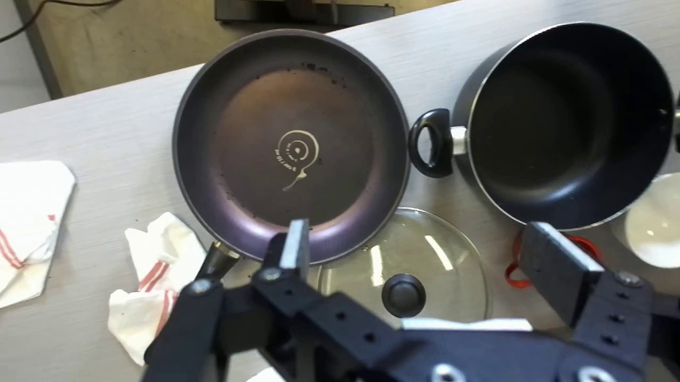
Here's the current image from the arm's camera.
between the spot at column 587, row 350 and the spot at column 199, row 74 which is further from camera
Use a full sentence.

Comparing how far the spot at column 587, row 350 and the spot at column 199, row 74 are from the camera, the farther is the spot at column 199, row 74.

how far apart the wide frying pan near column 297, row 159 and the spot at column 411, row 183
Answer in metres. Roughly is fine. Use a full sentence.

The actual distance between the wide frying pan near column 297, row 159 and the spot at column 411, row 183 is close to 0.17 metres.

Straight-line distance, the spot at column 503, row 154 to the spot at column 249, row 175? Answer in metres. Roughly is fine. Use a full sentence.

Measured point to point, the spot at column 503, row 154 and the spot at column 249, row 175 are 0.37 metres apart.

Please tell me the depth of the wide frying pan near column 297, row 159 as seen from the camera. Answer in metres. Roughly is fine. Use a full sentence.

The wide frying pan near column 297, row 159 sits 0.56 metres from the camera.

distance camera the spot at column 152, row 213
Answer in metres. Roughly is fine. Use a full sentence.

The camera is separated from the spot at column 152, row 213 by 0.60 metres.

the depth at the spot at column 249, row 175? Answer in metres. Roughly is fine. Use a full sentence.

The camera is separated from the spot at column 249, row 175 by 0.57 metres.

